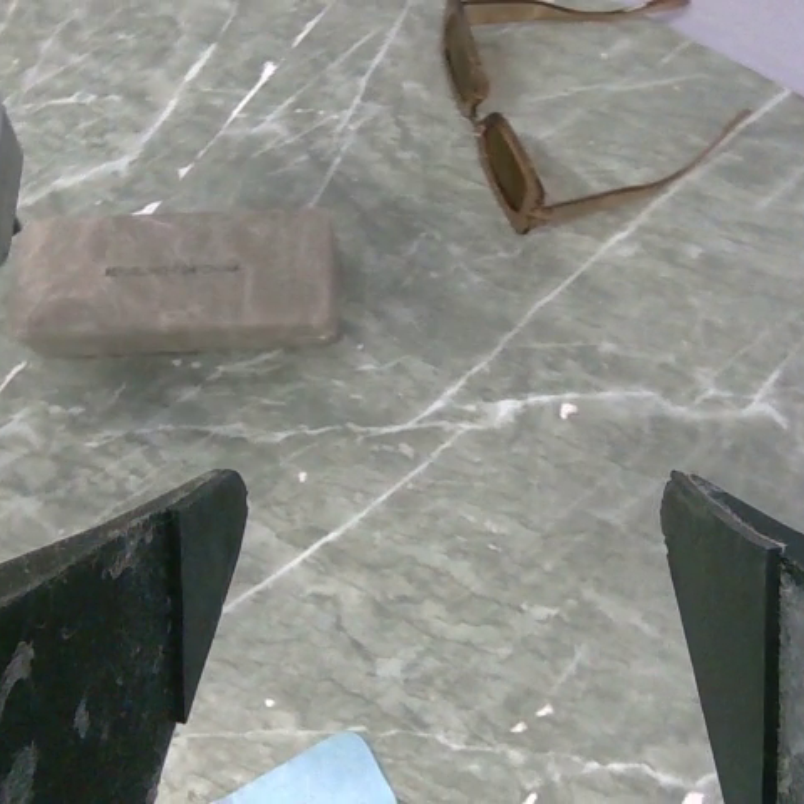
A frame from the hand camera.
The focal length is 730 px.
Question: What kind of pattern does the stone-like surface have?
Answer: White marble-like veins

Question: How big is the sideways gap from the hand to the case at (176, 283), and which way? Use inches.
Answer: left 5.8 inches

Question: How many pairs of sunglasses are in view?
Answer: There is one pair of sunglasses.

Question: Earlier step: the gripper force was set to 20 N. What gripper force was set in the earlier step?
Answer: 20 N

Question: Along the approach direction, how far must the gripper still advance to reach the case at (176, 283)? Use inches.
Answer: approximately 7.7 inches

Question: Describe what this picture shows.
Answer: A gripper's two dark jaws are over a grey-green marbled surface with a brownish case, a pair of brown sunglasses and a light blue item partly in view.

